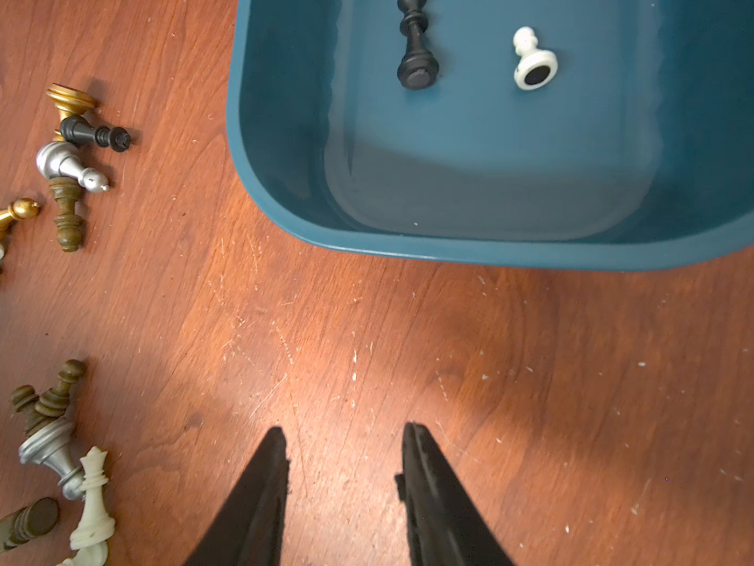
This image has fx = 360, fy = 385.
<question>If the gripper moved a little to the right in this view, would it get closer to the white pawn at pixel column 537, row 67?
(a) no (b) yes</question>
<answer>(b)</answer>
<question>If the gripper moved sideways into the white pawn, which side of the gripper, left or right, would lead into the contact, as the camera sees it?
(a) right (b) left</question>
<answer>(a)</answer>
